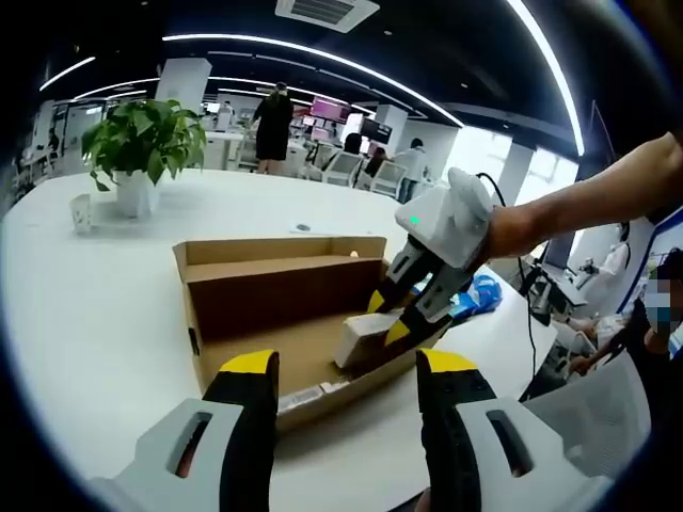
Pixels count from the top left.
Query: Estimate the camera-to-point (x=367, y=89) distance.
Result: 4.73 metres.
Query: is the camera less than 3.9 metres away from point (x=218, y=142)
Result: Yes.
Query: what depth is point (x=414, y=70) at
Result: 3.25 metres.
